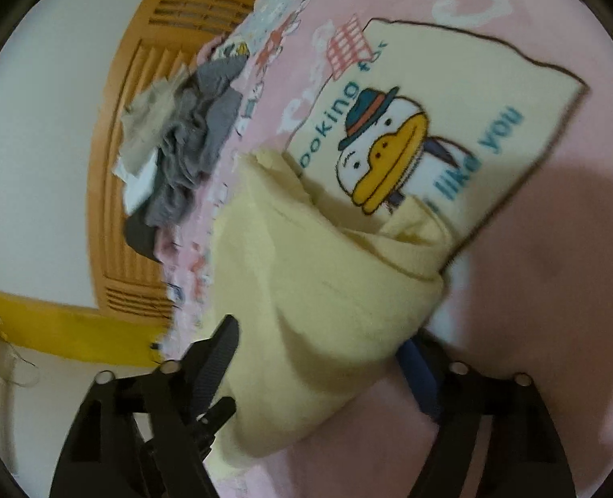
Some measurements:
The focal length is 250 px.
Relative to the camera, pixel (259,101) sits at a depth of 34.7 cm.
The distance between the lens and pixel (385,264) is 9.3 cm.
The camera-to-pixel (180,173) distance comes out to 54.8 cm.
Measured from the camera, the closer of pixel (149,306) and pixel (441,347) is pixel (441,347).
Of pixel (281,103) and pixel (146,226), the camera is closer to pixel (281,103).
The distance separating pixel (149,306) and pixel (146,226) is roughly 74.7 cm.
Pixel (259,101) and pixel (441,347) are 40.7 cm apart.
